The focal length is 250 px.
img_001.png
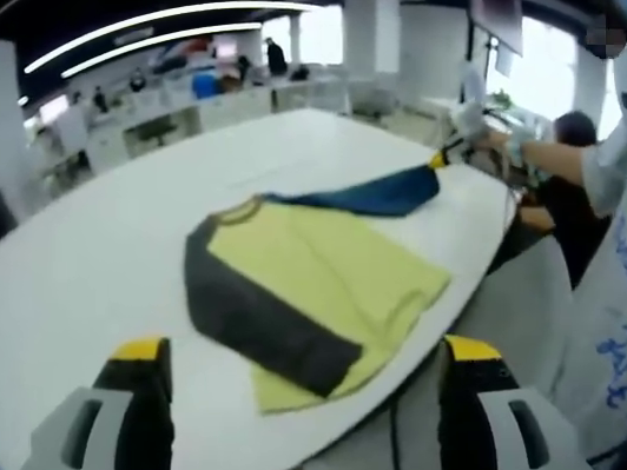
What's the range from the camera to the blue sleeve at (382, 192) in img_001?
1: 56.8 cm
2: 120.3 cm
1: 56.8 cm
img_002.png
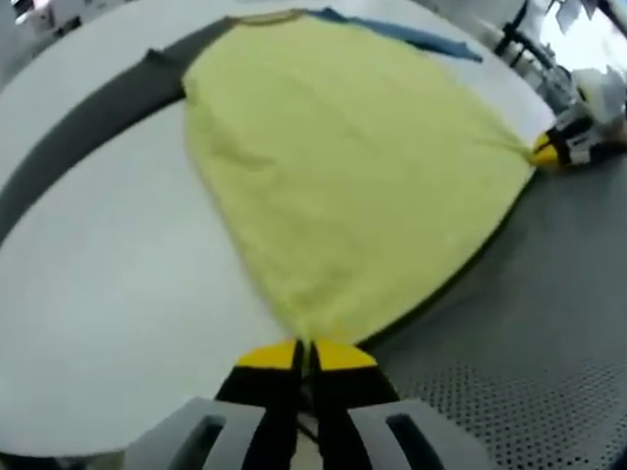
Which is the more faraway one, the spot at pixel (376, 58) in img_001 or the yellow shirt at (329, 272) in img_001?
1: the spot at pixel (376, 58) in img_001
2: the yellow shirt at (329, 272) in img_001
1: the spot at pixel (376, 58) in img_001
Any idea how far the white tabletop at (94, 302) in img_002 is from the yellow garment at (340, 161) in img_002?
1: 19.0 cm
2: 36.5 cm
1: 19.0 cm
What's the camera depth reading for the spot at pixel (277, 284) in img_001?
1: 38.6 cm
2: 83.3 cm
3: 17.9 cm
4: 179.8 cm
1: 38.6 cm
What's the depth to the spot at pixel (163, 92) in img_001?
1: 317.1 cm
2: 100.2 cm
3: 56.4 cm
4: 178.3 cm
4: 178.3 cm
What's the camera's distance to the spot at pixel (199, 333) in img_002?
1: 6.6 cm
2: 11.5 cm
2: 11.5 cm
